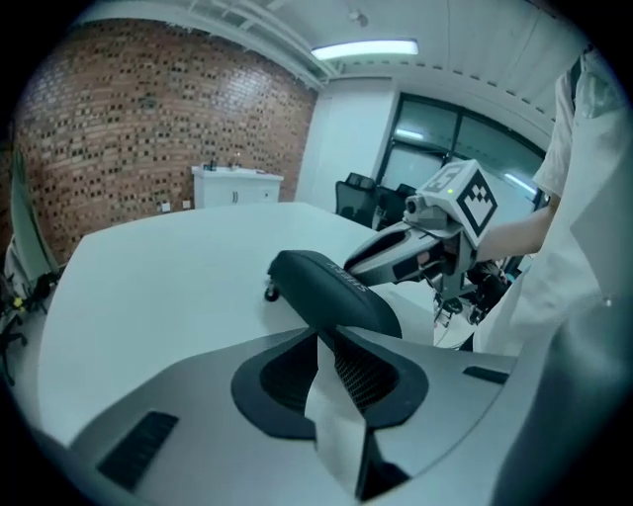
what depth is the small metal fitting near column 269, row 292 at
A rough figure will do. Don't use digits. eighteen centimetres
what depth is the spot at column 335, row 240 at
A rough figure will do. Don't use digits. thirty-nine centimetres
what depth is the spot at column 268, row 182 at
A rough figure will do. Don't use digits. one hundred sixty-six centimetres
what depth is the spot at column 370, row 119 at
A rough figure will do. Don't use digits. one hundred sixty-four centimetres
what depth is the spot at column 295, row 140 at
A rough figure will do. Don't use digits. two hundred eleven centimetres
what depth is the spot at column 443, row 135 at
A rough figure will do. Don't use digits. one hundred forty-three centimetres
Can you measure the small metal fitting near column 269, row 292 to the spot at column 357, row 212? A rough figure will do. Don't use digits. one hundred forty-eight centimetres
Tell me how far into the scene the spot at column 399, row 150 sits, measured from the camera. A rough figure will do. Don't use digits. one hundred eighty-six centimetres
